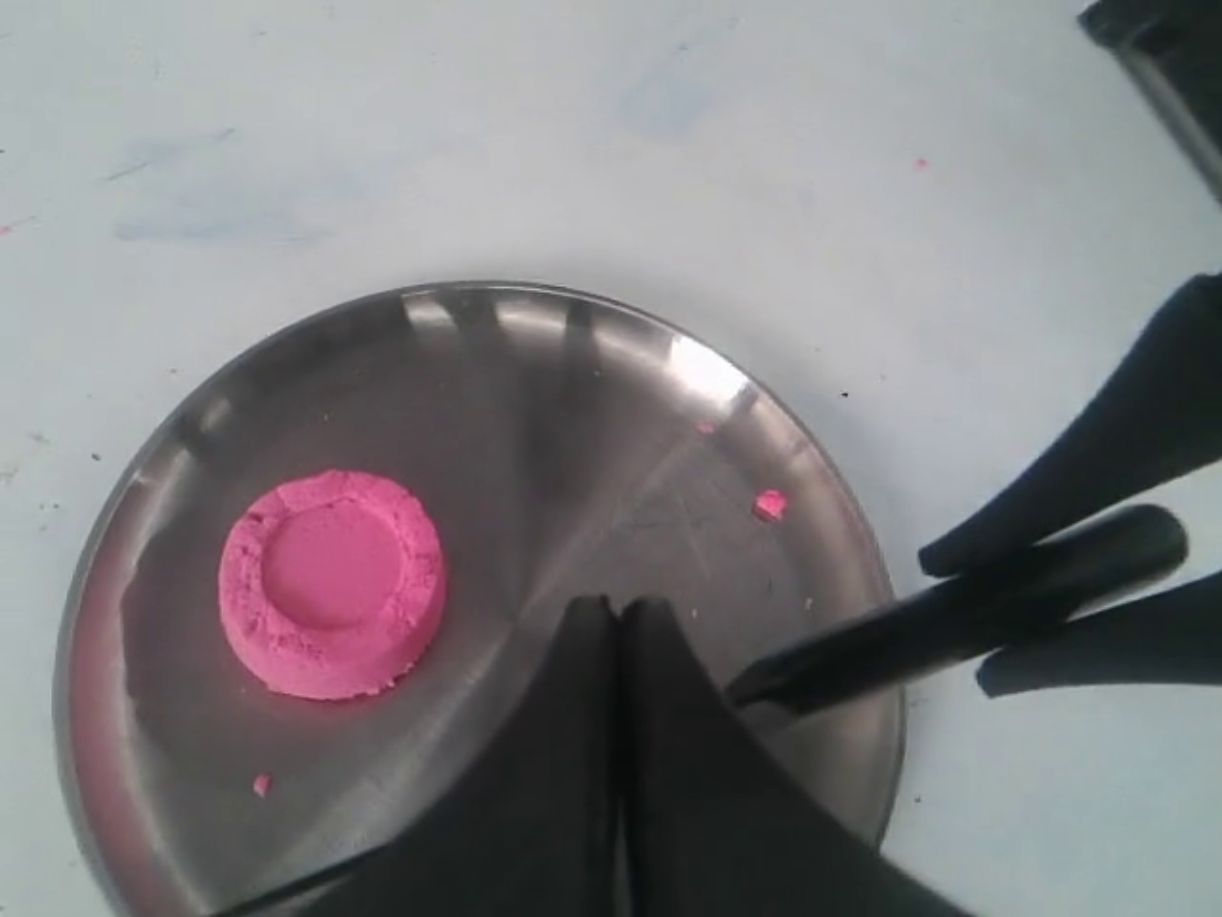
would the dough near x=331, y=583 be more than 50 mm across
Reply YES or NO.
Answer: YES
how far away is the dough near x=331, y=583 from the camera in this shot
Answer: 0.281 m
